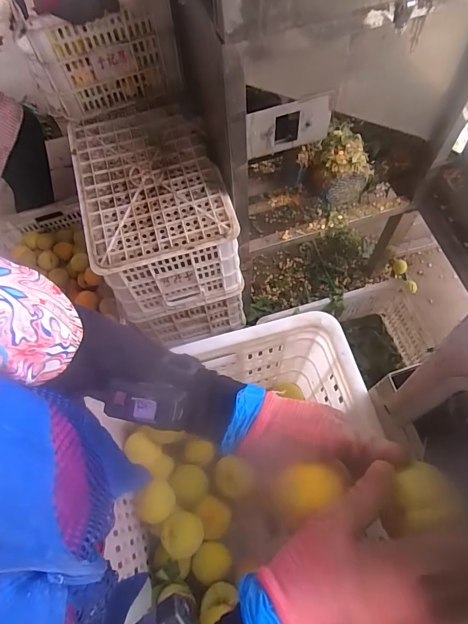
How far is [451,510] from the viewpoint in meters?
0.266

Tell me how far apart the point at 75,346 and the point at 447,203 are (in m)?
1.268

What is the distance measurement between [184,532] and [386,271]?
1.358 m

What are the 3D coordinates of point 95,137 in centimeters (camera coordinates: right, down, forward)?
(-36.4, -45.9, 103.4)

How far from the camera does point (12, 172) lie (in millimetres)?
1419

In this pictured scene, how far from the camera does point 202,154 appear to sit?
0.995 m

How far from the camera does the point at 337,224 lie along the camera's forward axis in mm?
1192

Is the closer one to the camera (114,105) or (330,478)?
(330,478)

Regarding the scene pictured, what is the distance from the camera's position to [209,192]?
0.933 m

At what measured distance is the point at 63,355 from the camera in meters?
0.334

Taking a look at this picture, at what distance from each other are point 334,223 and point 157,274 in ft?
1.885

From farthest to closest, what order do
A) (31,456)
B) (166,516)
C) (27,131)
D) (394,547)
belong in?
1. (27,131)
2. (166,516)
3. (394,547)
4. (31,456)

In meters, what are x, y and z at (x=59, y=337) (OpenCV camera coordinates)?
(-0.145, 0.021, 0.321)

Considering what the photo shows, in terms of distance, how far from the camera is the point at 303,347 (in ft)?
1.851

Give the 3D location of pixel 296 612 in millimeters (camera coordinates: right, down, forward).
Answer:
(43, 205, 263)

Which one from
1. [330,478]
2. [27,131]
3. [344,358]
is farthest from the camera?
[27,131]

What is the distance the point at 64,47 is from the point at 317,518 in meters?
1.052

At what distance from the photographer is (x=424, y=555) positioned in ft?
0.840

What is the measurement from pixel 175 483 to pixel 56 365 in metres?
0.363

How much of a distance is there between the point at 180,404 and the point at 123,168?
2.724ft

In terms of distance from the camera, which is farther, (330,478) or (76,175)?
(76,175)

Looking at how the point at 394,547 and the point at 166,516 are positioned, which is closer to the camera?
the point at 394,547

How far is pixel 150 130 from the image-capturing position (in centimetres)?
101.8
